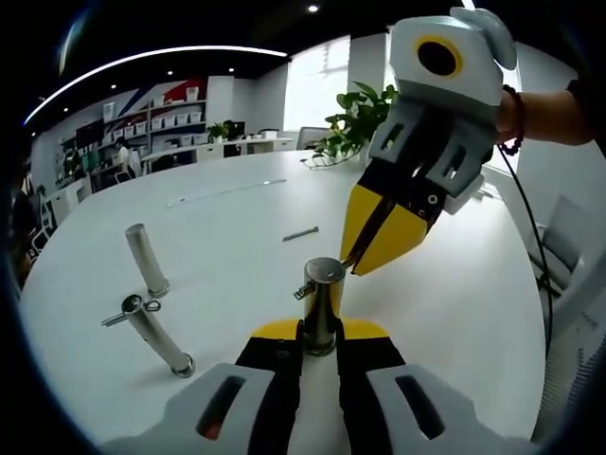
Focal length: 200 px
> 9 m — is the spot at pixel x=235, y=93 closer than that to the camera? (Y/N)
Y
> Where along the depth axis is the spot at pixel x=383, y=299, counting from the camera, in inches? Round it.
around 6 in
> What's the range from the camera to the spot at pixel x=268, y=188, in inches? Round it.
around 17 in
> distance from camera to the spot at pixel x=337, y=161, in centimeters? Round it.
around 76 cm
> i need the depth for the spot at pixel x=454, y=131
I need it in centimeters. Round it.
around 9 cm
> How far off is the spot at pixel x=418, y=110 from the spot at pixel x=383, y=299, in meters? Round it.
around 0.15 m
